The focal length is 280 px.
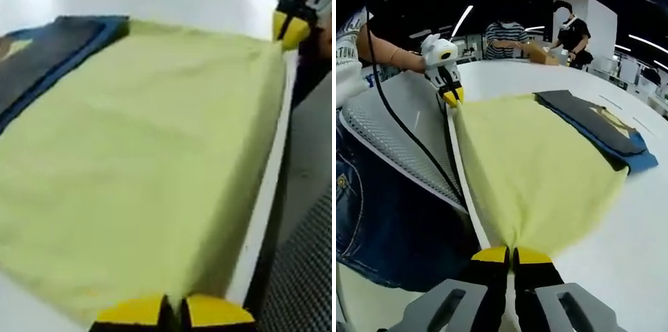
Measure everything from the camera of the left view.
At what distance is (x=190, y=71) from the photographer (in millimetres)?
289

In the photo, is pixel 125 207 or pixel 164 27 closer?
pixel 125 207

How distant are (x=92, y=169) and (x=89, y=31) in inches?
9.37

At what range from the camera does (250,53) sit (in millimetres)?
315

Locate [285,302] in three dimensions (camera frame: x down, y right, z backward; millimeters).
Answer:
(78, 69, -139)

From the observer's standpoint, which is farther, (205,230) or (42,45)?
(42,45)

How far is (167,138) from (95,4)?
16.09 inches

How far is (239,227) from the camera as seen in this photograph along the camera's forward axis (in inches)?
6.37

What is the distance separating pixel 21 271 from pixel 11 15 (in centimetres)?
57.3

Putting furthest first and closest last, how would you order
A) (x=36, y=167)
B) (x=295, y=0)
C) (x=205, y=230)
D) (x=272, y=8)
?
(x=272, y=8) → (x=295, y=0) → (x=36, y=167) → (x=205, y=230)

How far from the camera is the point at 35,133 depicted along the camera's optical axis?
22.5 centimetres

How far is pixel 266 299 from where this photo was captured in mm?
150

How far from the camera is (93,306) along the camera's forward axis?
0.136 metres

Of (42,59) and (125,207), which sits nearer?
(125,207)

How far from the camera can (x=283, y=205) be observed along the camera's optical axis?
0.612 ft

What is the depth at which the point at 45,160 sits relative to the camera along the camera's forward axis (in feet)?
0.671

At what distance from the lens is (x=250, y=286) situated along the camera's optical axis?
0.156 m

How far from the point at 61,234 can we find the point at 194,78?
198 mm

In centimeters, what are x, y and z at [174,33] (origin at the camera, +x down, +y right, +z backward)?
(-17.8, 1.1, -35.0)

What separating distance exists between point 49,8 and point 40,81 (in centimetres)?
32.8

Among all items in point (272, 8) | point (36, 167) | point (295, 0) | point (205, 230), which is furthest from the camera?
point (272, 8)

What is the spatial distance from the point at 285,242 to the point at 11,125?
245 mm

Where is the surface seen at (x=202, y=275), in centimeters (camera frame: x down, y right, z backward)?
(5.2, 1.7, -12.8)
